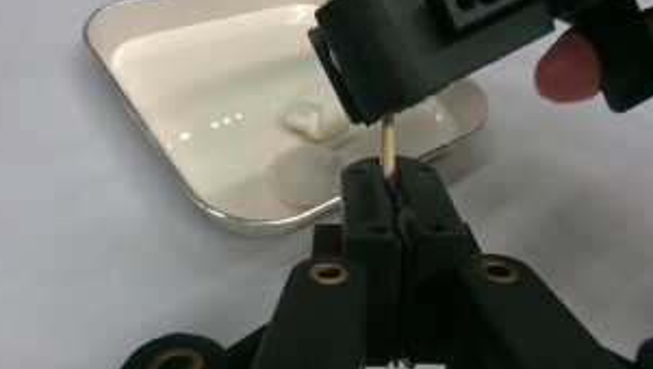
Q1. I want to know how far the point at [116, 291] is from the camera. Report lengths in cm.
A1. 15.6 centimeters from the camera.

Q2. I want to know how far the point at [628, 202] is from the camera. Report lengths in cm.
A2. 22.4 centimeters from the camera.

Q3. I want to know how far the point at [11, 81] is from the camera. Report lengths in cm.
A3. 21.1 centimeters from the camera.

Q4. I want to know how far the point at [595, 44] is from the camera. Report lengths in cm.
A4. 11.6 centimeters from the camera.

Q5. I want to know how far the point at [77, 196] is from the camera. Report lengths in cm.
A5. 17.7 centimeters from the camera.

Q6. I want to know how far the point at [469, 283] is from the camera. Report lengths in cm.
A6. 6.9 centimeters from the camera.

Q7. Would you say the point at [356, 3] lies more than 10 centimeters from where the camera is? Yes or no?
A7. No.

